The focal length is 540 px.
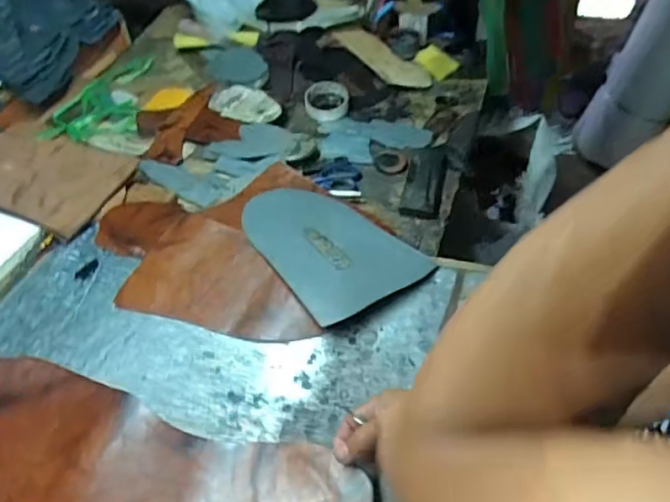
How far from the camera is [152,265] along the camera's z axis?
28.98 inches

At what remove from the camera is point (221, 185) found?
892 mm

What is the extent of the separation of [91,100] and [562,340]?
1165mm

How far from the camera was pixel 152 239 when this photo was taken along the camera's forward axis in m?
0.77

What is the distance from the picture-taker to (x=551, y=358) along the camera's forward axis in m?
0.18

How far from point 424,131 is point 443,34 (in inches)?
14.11

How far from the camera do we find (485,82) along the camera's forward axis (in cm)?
110.5

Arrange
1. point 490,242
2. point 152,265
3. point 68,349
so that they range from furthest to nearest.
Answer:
1. point 490,242
2. point 152,265
3. point 68,349

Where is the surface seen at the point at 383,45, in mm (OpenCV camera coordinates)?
(105, -450, 1179)

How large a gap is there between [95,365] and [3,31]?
0.75 meters

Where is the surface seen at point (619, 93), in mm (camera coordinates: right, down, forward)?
(1071, -596, 2034)

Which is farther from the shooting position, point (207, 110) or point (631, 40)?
point (631, 40)

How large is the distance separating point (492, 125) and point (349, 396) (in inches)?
30.56

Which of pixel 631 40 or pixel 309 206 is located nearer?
pixel 309 206

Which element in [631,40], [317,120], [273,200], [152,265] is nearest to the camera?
[152,265]

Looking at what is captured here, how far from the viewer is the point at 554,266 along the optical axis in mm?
185

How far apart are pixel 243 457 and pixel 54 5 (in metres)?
1.06

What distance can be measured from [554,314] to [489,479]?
59 millimetres

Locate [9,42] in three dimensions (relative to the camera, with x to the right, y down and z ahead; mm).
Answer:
(-617, -395, 1022)

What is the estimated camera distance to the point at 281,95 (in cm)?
113.3

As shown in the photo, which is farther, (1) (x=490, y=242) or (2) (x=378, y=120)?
(1) (x=490, y=242)

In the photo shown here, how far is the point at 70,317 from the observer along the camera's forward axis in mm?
701

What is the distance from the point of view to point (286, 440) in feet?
1.80
